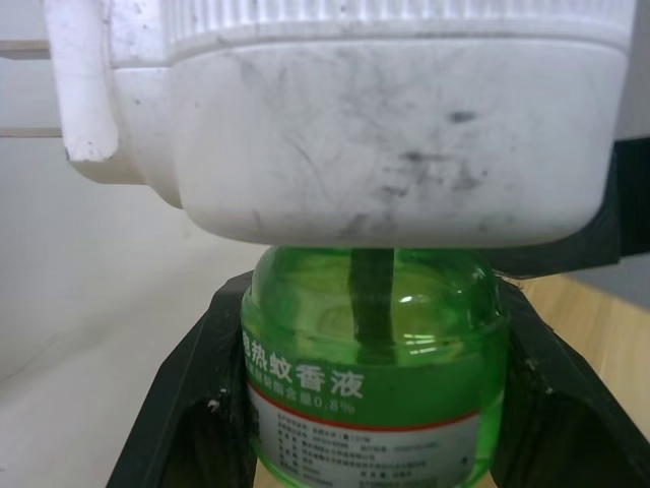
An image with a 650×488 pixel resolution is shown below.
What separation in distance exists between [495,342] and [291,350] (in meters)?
0.031

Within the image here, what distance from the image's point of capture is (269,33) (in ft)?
0.146

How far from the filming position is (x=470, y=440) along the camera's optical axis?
0.060 m

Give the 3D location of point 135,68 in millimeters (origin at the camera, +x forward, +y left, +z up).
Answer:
(51, 25, 22)

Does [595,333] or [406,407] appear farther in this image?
[595,333]

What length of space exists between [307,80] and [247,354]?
0.042 metres

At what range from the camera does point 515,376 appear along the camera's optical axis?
0.064 metres

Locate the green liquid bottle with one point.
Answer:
(375, 377)

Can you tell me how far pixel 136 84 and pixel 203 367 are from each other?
0.041m

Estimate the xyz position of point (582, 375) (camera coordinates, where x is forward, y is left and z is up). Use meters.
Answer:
(0.060, -0.039, -0.020)

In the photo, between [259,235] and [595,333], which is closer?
[259,235]

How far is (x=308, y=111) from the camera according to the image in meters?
0.046

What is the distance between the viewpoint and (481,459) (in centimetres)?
6.3

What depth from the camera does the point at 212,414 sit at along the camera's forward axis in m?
0.057

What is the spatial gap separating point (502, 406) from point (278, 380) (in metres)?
0.037

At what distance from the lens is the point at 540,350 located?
0.063 metres

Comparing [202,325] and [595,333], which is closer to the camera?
[202,325]

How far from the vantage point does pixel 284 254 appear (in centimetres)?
6.2
